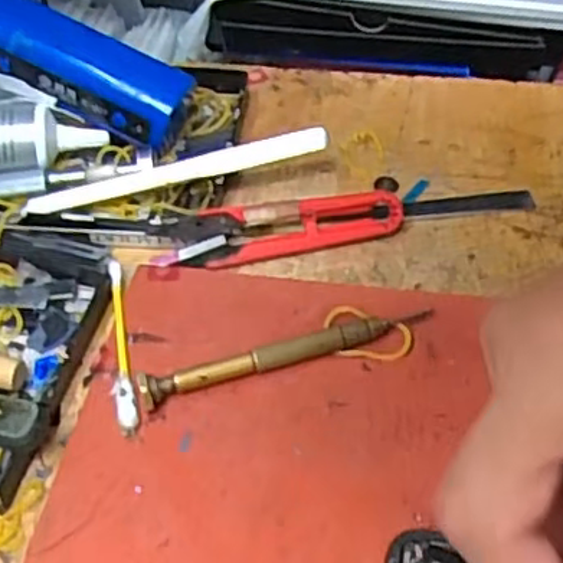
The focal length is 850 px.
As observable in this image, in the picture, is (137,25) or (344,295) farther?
(137,25)

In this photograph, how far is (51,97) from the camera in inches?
14.37

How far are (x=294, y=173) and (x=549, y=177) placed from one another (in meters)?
0.111

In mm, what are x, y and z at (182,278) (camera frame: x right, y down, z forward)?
(-39, -1, 335)

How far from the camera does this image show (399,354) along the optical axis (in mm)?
309

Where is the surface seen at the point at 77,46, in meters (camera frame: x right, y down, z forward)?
(-0.089, -0.102, 0.362)

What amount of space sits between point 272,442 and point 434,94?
20.4 centimetres

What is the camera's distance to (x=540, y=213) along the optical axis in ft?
1.173

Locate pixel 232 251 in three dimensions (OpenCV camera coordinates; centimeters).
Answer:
(-2.0, -1.2, 34.1)

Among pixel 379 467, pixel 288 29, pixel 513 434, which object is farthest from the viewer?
pixel 288 29

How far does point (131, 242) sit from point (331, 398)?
11.1cm

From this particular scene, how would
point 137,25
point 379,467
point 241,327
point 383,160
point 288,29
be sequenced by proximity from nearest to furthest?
point 379,467
point 241,327
point 383,160
point 288,29
point 137,25

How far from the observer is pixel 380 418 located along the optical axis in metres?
0.294

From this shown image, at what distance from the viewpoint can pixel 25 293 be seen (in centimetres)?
32.8

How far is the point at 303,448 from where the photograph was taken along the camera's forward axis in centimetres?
28.7

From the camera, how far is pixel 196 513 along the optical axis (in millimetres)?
275

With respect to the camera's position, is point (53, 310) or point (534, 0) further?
point (534, 0)

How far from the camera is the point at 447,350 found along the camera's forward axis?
1.010 feet

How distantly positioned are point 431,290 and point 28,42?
19.9 centimetres

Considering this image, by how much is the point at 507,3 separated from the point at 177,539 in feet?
0.967

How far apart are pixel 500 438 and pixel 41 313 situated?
18.9cm

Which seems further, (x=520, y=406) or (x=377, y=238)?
(x=377, y=238)

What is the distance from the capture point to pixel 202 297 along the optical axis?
0.328 meters
